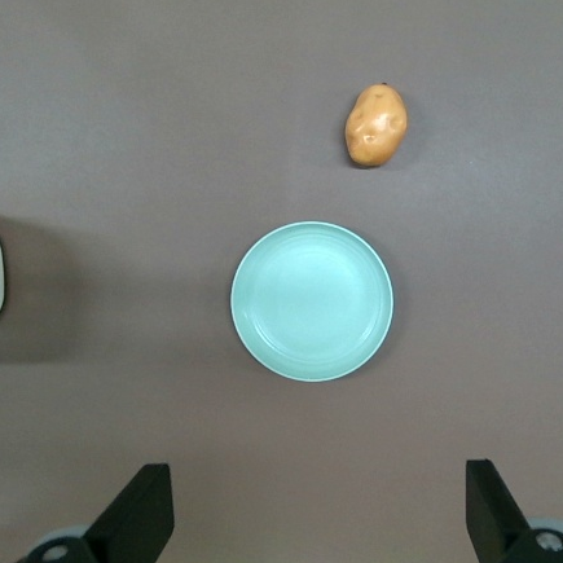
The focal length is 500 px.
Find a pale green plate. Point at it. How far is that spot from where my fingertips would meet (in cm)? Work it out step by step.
Where the fingertips would meet: pixel (323, 457), depth ≈ 15.5 cm
Pale green plate: pixel (312, 303), depth ≈ 62.6 cm
Forward = object depth − fingertip depth = 62.6 − 15.5 = 47.1 cm
Right of the fingertips ≈ -4.4 cm
Down from the fingertips ≈ -3.1 cm
Total distance = √(forward² + right² + down²) = √(47.1² + (-4.4)² + (-3.1)²) = 47.4 cm
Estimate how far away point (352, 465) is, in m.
0.664
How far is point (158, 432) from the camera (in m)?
0.660
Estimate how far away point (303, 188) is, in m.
0.616
